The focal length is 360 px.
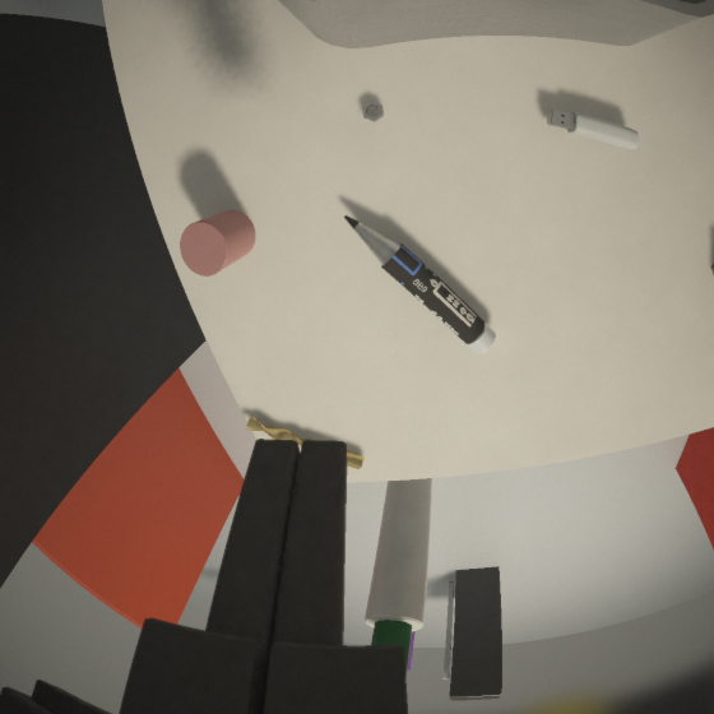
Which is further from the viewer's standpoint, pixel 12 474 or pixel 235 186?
pixel 12 474

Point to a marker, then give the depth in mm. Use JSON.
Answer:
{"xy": [427, 288], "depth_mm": 177}

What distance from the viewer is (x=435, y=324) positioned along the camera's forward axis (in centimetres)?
20.4

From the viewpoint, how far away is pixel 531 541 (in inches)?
68.16

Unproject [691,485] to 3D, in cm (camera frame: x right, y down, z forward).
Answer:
(162.6, 62.2, 112.5)

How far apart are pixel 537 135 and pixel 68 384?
1.972 feet

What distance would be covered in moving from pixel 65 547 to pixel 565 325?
4.414ft

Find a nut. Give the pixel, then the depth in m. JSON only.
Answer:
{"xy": [367, 106], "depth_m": 0.144}

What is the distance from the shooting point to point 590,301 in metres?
0.177

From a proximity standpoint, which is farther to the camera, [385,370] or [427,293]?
[385,370]

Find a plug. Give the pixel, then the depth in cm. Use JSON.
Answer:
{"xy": [594, 128], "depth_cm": 12.0}

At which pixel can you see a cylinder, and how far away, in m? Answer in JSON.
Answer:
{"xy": [217, 241], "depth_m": 0.162}

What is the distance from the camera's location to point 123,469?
3.543 feet

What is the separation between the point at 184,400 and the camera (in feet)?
4.843

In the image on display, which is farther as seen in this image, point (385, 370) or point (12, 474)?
point (12, 474)

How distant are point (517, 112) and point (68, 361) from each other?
1.944 ft

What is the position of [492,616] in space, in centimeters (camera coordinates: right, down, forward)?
(80.2, 153.3, 163.1)

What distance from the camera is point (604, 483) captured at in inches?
55.89

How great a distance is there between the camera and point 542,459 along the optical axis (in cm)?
24.3

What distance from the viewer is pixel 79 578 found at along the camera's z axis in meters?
0.765

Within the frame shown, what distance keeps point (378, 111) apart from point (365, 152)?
0.023 m
